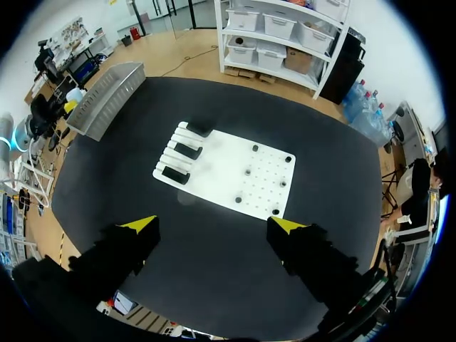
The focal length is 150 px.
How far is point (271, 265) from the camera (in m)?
0.246
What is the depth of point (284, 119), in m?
0.364
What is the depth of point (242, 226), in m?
0.280
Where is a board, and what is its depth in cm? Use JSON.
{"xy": [228, 167], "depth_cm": 31.9}
